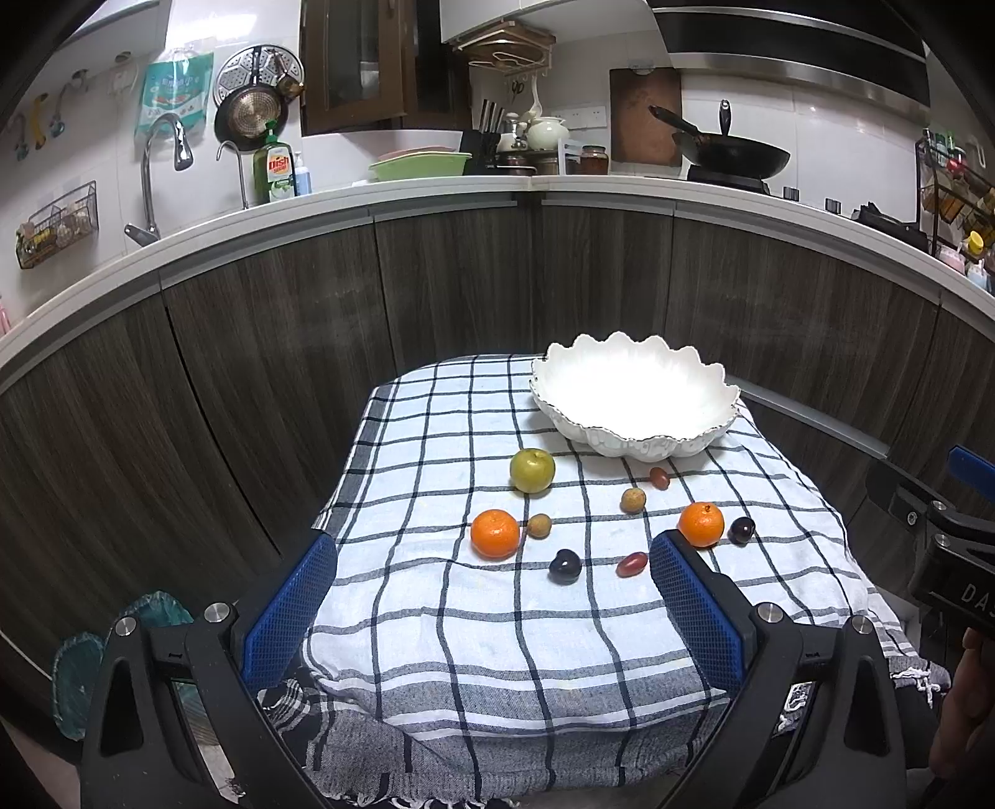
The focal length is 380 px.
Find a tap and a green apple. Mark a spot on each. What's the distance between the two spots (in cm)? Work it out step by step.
Tap: pixel (229, 144), depth ~ 63.6 cm
Green apple: pixel (533, 467), depth ~ 38.2 cm
Difference in the image plane ~ 109.6 cm
Depth difference = 63.6 - 38.2 = 25.4 cm
Total distance = sqrt(difference in the image plane**2 + depth difference**2) = sqrt(109.6**2 + 25.4**2) = 112.5 cm
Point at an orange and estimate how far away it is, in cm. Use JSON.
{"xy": [703, 523], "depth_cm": 30.4}
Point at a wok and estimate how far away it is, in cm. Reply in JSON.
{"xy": [723, 153], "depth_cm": 59.2}
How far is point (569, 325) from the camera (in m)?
0.956
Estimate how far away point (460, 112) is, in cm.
117.7
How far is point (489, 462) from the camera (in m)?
0.450
